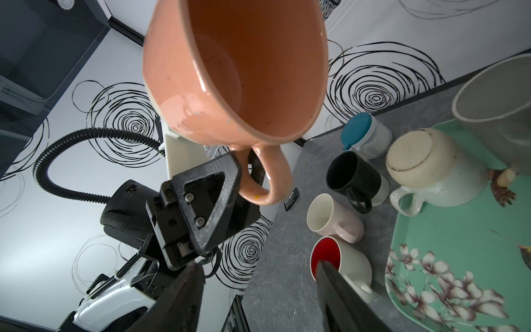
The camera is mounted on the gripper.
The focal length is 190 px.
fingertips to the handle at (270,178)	45 millimeters
